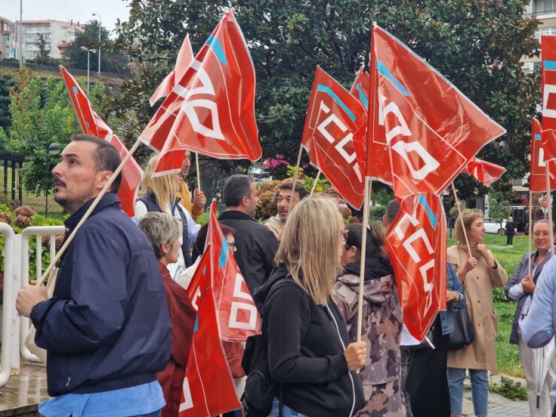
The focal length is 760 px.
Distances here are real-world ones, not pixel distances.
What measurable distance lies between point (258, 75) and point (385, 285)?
659 inches

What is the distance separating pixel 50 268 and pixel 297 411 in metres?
1.29

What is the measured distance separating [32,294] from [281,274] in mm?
1139

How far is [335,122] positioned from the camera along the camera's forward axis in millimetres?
6956

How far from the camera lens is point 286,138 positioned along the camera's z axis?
67.3 feet

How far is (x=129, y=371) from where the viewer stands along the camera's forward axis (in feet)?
9.59

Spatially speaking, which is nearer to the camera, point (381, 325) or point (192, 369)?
point (192, 369)

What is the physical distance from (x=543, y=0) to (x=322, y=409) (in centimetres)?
7690

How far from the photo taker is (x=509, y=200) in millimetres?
22170

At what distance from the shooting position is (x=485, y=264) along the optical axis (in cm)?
735

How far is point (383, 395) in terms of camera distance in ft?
16.0

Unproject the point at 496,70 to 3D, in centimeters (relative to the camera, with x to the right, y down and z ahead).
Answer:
(582, -367, 2028)

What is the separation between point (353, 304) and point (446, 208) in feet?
128

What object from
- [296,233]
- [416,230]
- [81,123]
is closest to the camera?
[296,233]

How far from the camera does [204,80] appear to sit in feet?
14.7

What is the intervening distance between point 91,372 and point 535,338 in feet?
8.05

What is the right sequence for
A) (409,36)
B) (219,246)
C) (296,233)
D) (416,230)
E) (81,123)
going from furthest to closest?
(409,36)
(81,123)
(416,230)
(219,246)
(296,233)

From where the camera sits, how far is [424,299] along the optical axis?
4.98 metres

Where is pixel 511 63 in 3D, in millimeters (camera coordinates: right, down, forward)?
(6203, -3858, 20208)

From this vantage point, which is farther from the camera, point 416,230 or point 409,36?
point 409,36

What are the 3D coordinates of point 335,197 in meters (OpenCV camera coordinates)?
(0.66, -0.13, 8.70)

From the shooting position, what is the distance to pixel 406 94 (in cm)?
447

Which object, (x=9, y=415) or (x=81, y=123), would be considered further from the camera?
(x=81, y=123)
